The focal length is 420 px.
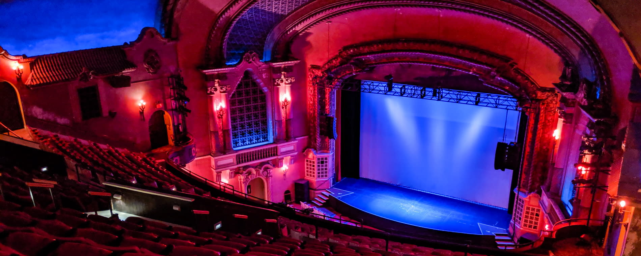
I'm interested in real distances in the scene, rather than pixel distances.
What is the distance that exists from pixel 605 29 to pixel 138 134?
12.6 m

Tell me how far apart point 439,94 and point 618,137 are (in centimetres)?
594

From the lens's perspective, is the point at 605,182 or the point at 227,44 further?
the point at 227,44

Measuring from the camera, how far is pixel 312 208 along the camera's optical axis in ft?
54.0

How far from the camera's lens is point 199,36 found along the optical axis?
542 inches

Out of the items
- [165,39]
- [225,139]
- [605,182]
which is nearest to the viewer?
[605,182]

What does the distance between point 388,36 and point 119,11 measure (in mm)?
8574

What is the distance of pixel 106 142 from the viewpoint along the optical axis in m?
12.0

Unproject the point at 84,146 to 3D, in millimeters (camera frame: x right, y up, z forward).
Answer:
(-5774, -441, 10156)

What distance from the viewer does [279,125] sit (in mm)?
16359

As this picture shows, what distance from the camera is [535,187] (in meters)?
13.0

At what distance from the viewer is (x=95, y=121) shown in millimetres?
11812

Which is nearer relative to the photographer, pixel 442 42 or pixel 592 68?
pixel 592 68

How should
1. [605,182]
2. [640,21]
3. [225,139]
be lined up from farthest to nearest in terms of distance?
[225,139] > [605,182] > [640,21]

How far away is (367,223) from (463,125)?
198 inches

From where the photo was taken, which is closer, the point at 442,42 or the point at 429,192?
the point at 442,42

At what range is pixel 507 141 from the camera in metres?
14.3

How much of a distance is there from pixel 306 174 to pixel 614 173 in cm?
1117

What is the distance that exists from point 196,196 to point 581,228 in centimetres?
849

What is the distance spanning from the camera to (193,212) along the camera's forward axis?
21.1 feet

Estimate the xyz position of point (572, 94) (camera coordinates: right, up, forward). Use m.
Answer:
(6.55, 0.86, 10.80)

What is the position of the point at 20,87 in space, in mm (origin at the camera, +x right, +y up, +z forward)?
(-7183, 972, 9938)

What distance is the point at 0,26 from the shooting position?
1000 cm
